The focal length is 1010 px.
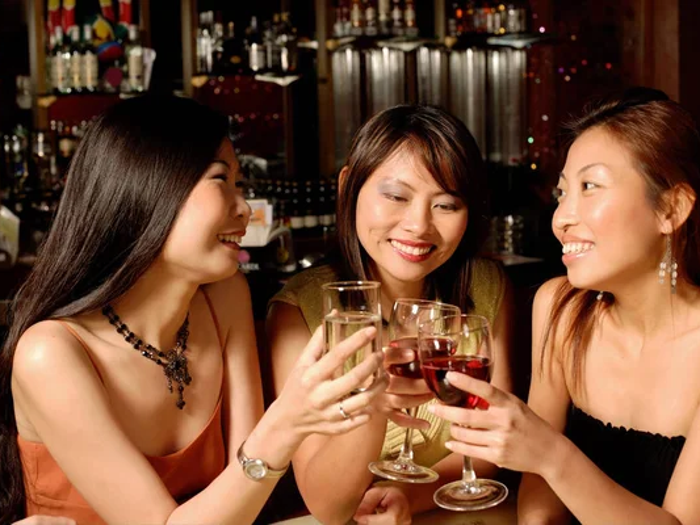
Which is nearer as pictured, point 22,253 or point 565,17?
point 22,253

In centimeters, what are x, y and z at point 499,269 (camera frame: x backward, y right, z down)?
(-260, 38, 2)

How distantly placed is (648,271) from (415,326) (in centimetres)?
58

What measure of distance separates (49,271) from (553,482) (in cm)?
103

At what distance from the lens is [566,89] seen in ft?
21.8

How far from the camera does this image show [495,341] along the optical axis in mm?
2535

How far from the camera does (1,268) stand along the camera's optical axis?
5087mm

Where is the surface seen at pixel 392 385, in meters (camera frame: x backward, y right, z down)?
(-1.77, 0.07, 0.22)

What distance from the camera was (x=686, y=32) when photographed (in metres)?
6.14

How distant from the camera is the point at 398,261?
7.50 feet

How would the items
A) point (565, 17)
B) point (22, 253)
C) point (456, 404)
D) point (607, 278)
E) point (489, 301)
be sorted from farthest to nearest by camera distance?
point (565, 17) → point (22, 253) → point (489, 301) → point (607, 278) → point (456, 404)

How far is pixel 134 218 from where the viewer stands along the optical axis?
194cm

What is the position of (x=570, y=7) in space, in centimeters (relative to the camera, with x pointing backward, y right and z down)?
(-658, 143, -166)

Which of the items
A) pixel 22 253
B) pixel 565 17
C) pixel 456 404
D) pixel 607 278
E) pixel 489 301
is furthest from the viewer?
pixel 565 17

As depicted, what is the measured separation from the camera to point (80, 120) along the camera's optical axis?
5.67 meters

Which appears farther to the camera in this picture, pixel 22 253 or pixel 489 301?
pixel 22 253

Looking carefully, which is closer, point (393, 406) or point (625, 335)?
point (393, 406)

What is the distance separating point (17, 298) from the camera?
2045mm

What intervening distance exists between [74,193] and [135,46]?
3759 mm

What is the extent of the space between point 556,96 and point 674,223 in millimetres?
4783

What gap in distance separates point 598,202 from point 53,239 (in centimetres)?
108

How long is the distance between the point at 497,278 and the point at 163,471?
38.9 inches

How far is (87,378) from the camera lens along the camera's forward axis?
1.88 metres
